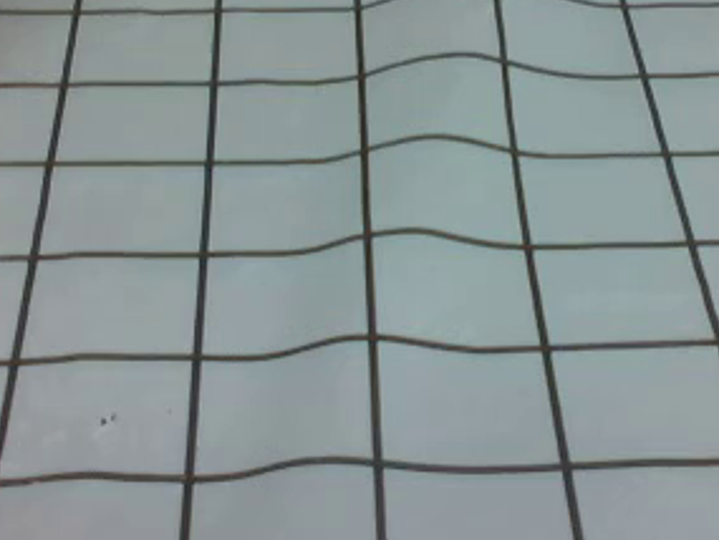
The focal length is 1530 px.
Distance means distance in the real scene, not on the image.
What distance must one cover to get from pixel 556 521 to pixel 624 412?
4.2 centimetres

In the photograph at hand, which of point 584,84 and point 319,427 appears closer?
point 319,427

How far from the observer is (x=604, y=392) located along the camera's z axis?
1.419ft

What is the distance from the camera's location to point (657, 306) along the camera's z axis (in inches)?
17.96

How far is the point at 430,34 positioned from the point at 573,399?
0.561 ft

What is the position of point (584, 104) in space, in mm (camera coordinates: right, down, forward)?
(77, -57, 521)

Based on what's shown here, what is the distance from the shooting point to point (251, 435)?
1.375 ft

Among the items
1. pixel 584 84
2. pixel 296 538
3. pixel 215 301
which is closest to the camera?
pixel 296 538

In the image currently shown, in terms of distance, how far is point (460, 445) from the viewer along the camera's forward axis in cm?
41.8

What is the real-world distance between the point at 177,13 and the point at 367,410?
0.640 feet

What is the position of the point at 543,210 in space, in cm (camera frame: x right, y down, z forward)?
(5.9, -1.9, 48.4)

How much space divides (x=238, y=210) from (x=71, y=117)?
0.072 meters

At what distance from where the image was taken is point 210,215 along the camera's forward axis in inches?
18.87

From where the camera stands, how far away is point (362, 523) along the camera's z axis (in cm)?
40.1

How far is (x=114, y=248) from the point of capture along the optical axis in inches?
18.46

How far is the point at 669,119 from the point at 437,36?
89mm

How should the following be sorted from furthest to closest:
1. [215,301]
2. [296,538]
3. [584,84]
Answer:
1. [584,84]
2. [215,301]
3. [296,538]

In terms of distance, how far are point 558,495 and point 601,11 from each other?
0.219 metres

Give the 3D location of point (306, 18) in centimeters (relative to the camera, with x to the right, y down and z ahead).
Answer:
(-1.9, -9.1, 55.2)

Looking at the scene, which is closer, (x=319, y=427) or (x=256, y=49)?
(x=319, y=427)

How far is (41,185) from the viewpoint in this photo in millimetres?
488

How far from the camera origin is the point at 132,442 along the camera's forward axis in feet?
1.369
